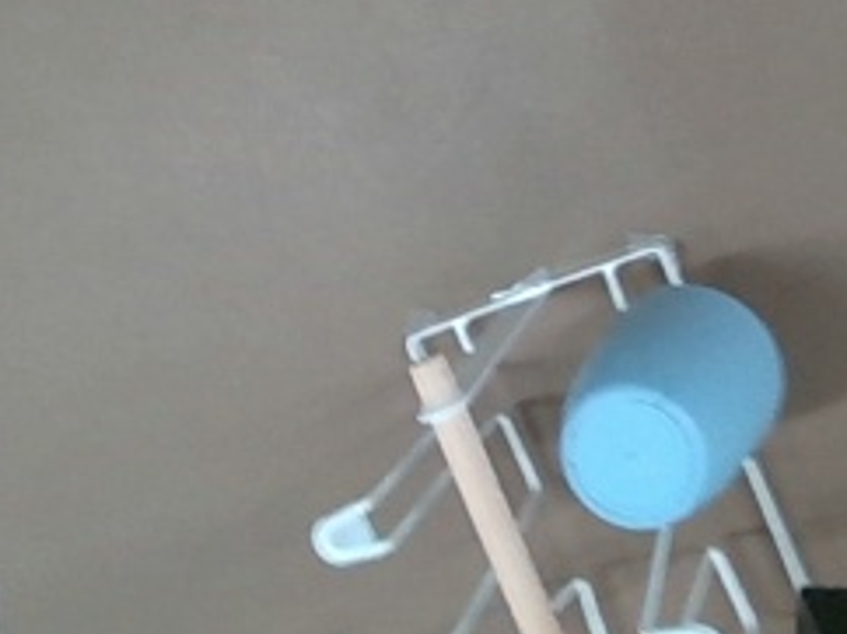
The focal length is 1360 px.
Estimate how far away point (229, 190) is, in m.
0.671
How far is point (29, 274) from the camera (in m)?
0.704
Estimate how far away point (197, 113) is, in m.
0.669
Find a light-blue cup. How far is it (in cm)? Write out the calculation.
Pixel: (684, 387)
Edge pixels: (597, 354), (740, 461)
Size in pixels = sqrt((740 - 597)**2 + (461 - 354)**2) = 179 px
Real size ~ 6.4 cm
Depth = focal length * real size / size in pixels = 1360 * 6.4 / 179 = 48.6 cm
